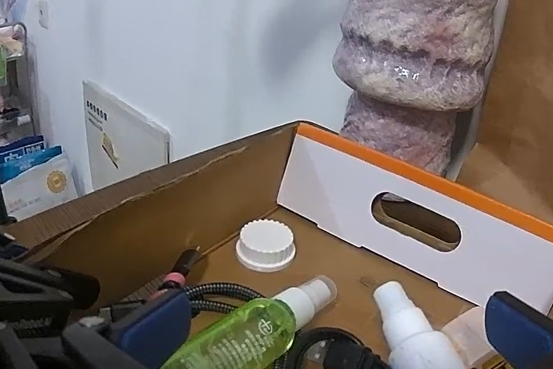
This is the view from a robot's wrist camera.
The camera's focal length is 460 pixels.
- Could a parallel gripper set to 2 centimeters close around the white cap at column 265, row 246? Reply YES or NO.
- NO.
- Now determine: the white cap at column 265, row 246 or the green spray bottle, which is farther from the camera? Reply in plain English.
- Of the white cap at column 265, row 246 and the green spray bottle, the one with the larger depth is the white cap.
